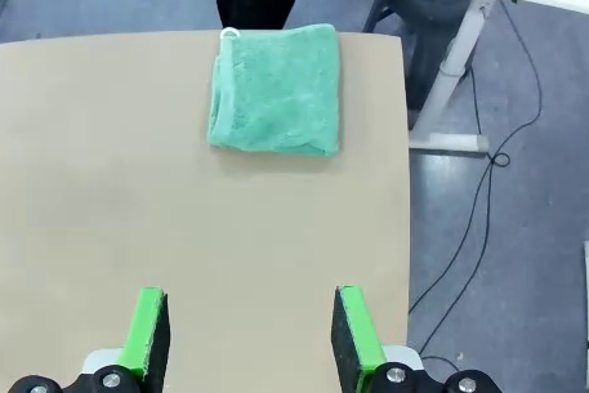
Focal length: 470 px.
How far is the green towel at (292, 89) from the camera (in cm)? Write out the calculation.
Physical span ≈ 16.6 cm
Edge pixels: (212, 88), (337, 90)
Span in pixels = √((337 − 212)² + (90 − 88)²) = 125 px
Depth = focal length × physical span ÷ span in pixels = 470 × 16.6 ÷ 125 = 62.4 cm
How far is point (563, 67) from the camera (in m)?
1.48
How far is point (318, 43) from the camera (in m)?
0.61
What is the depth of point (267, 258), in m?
0.55
